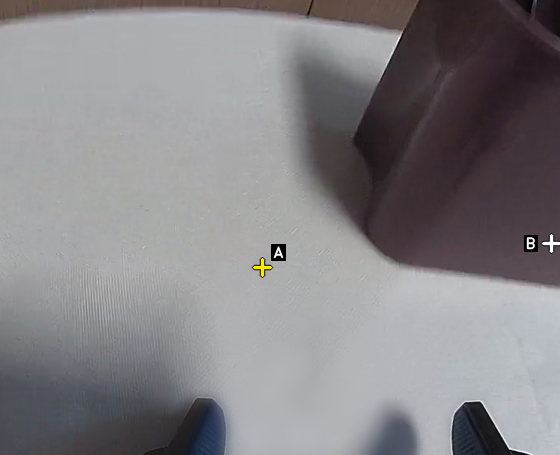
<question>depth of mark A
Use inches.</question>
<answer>6.1 in</answer>
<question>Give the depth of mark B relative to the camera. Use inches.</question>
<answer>6.3 in</answer>
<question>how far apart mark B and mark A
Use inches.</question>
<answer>4.5 in</answer>
